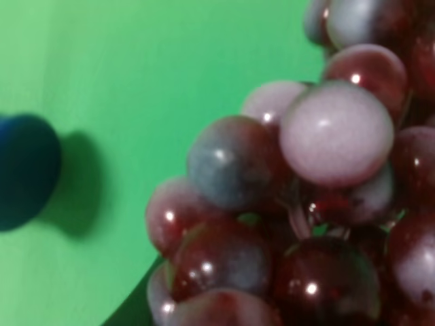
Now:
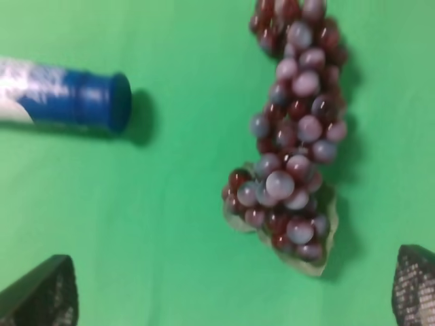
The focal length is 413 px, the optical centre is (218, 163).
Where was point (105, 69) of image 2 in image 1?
[18, 87]
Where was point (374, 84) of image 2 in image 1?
out of view
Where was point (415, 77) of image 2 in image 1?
out of view
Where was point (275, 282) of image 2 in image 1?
out of view
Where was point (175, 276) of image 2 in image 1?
out of view
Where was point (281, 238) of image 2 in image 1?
out of view
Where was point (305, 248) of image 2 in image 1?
out of view
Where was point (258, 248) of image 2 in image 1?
out of view
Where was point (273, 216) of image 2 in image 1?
out of view
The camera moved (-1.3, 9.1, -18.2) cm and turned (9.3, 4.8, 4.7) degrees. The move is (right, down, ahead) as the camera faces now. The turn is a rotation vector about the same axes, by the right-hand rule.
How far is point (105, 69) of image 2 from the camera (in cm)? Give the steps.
Match in image 1: (18, 87)
Lens distortion: small
With the camera's turn undone = (18, 87) rotated by (-9.3, -4.8, -4.7) degrees = (-27, 171)
Shift in x = -27 - 105 = -132 px
Pixels from centre = -27 - 218 = -245 px
Depth = (focal length * move right - pixels from centre * move ahead) / shift = (413 * (-1.3) - (-245) * (-18.2)) / (-132) = (-536.9 - 4459) / (-132) = -4995.9 / (-132) = 37.8 cm
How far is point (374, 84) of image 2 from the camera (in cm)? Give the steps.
Match in image 1: out of view, so can't triangulate
Depth by eye ~ 36.5 cm
